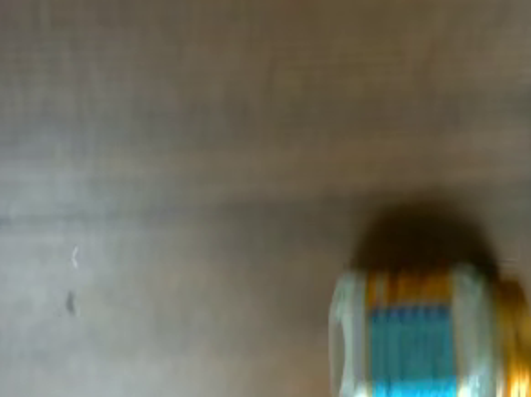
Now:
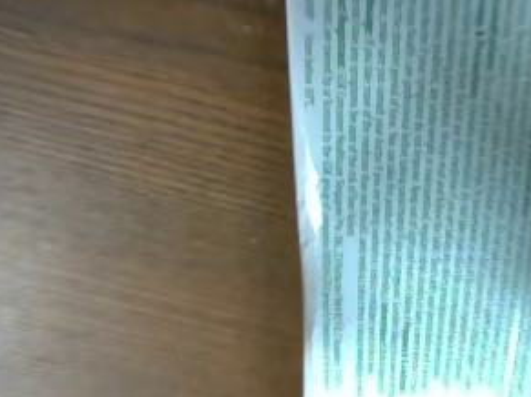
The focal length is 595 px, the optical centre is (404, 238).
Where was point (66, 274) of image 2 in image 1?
hidden
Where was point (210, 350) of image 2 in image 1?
hidden
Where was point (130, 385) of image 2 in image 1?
out of view
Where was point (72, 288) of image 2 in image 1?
hidden
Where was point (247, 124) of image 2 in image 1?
out of view
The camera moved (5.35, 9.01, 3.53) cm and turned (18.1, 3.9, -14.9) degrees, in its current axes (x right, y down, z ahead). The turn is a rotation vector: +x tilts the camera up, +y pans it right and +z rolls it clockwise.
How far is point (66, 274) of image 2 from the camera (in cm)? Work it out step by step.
Same point in image 1: hidden, so can't triangulate
Depth by eye ≈ 14.2 cm
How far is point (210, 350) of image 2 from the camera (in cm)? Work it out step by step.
Same point in image 1: hidden, so can't triangulate
Depth by eye ≈ 15.1 cm
